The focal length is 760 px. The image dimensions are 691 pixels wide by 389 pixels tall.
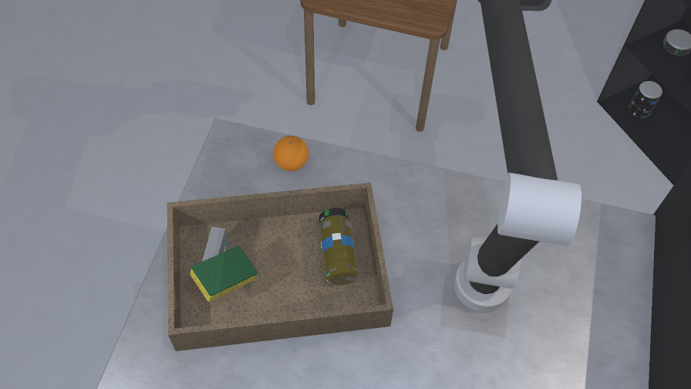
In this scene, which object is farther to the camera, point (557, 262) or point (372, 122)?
point (372, 122)

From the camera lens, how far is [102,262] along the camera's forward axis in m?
2.246

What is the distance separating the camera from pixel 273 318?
1.285 meters

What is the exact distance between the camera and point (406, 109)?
257.5 centimetres

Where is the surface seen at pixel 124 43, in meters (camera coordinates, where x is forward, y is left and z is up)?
(2.708, 0.786, 0.536)

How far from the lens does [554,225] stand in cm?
91.7

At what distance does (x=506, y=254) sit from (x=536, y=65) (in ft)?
5.702

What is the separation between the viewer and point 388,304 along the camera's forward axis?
1303mm

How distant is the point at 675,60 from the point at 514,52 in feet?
4.893

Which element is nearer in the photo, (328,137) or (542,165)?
(542,165)

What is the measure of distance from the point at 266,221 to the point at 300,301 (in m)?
0.180

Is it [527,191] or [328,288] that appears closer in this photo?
[527,191]

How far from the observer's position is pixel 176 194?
237.7 centimetres

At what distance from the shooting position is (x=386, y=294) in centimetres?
131.3

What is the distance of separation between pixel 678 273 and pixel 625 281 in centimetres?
13.7

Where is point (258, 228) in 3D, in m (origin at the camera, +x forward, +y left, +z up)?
(1.460, 0.166, -0.064)

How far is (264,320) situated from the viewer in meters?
1.282
